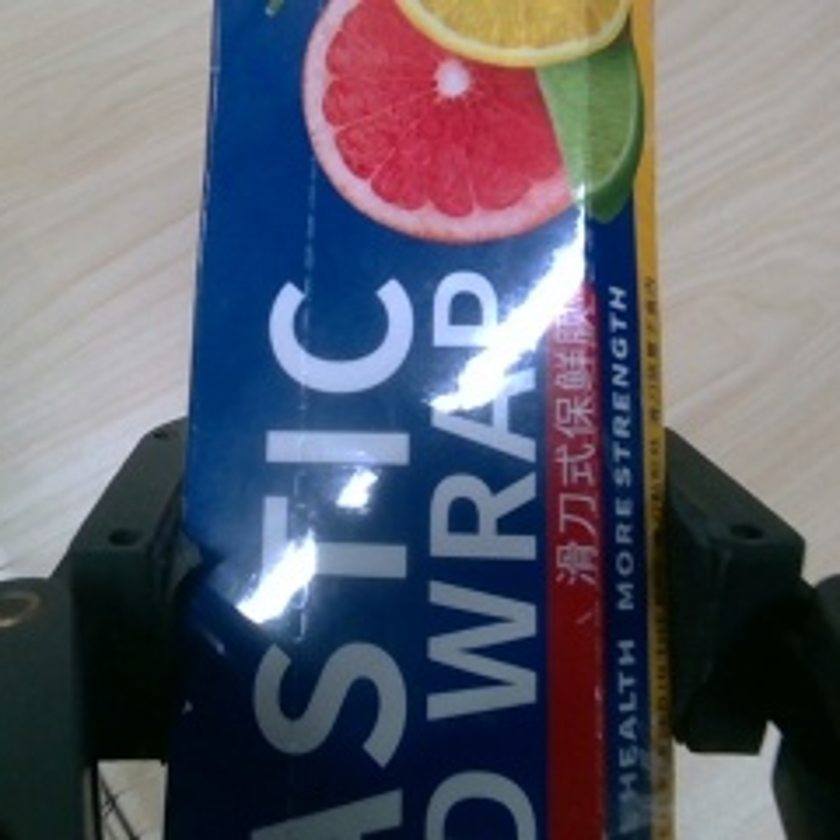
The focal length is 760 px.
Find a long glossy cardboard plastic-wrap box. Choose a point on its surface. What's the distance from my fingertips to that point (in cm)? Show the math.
Where the fingertips would meet: pixel (394, 470), depth ≈ 11.4 cm
Long glossy cardboard plastic-wrap box: pixel (425, 684), depth ≈ 7.1 cm
Forward = object depth − fingertip depth = 7.1 − 11.4 = -4.3 cm
Right of the fingertips ≈ -0.1 cm
Down from the fingertips ≈ 1.7 cm
Total distance = √(forward² + right² + down²) = √((-4.3)² + (-0.1)² + 1.7²) = 4.6 cm
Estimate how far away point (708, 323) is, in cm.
26.1
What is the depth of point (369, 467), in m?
0.074
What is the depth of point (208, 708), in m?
0.073
